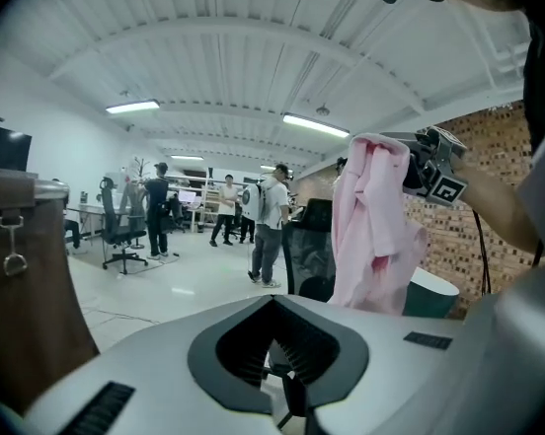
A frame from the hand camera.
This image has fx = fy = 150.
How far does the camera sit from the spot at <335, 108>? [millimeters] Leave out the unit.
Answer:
2182
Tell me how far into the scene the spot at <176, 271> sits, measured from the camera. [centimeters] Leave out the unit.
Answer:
187.6
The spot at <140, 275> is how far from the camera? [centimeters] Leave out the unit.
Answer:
150.0
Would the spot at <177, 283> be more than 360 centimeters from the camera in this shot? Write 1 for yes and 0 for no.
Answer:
0
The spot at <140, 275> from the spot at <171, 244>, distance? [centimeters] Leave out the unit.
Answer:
152.9
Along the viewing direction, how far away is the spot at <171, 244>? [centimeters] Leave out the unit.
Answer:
292.6
